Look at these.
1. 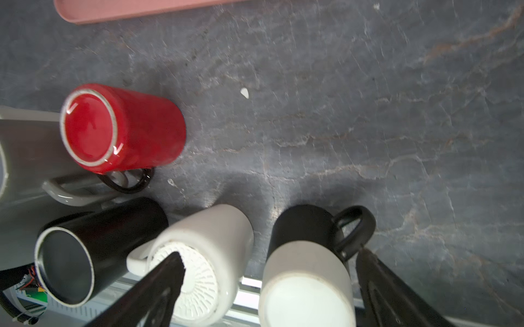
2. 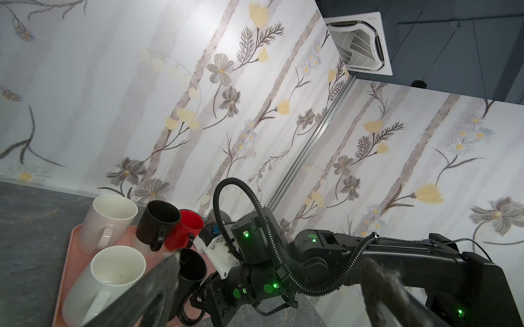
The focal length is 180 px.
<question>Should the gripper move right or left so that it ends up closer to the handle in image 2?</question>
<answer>left</answer>
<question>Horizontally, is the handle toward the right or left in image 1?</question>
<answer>right</answer>
